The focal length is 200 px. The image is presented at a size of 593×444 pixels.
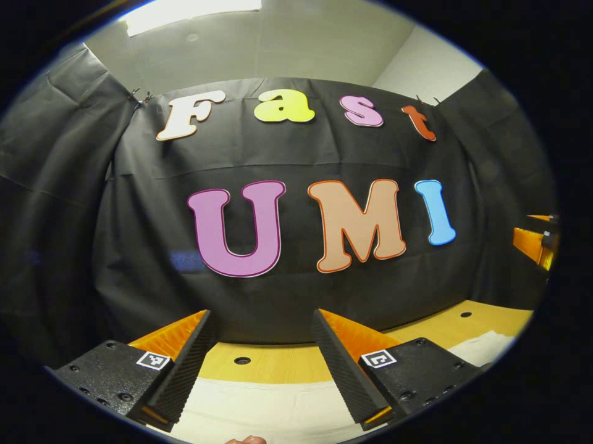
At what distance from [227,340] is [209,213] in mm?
514

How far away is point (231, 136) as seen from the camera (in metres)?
0.610

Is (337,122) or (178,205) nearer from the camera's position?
(178,205)

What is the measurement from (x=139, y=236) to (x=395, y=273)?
2.912 feet

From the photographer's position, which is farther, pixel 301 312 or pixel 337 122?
pixel 337 122

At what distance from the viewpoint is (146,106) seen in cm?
63.0

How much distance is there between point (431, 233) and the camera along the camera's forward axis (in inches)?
24.32

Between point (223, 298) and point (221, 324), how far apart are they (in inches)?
4.69

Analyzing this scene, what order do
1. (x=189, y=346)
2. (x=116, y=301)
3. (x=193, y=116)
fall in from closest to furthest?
(x=189, y=346)
(x=116, y=301)
(x=193, y=116)

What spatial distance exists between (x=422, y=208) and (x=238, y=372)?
0.861 metres

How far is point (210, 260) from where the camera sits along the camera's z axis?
0.541m

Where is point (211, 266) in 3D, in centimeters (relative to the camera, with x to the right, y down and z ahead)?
(-25.2, 15.2, 54.0)

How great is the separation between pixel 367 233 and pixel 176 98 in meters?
1.047

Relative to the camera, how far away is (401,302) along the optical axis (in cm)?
58.3

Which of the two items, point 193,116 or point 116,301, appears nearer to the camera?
point 116,301

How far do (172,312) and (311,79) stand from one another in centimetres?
127.1

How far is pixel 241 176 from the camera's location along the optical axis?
584 millimetres

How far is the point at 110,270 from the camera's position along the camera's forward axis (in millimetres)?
449

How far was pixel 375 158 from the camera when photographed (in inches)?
26.07

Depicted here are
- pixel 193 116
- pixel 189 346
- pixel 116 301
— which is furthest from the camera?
pixel 193 116

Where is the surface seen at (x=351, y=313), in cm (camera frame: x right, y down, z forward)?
(19.2, 33.6, 57.2)

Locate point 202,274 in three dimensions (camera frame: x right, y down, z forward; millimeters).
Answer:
(-284, 185, 540)

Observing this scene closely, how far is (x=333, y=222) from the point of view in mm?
577
